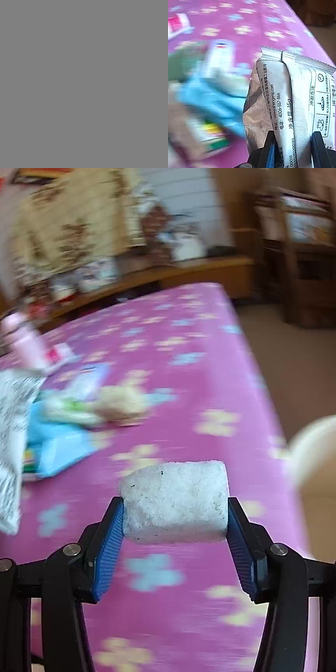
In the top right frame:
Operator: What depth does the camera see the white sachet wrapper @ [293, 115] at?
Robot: 106 millimetres.
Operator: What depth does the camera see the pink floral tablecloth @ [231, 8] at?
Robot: 492 millimetres.
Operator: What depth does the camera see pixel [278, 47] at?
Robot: 377 millimetres.
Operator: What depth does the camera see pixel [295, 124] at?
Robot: 105 millimetres.
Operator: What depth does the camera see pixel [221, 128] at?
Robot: 207 millimetres.
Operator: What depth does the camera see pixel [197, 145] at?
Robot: 172 millimetres.
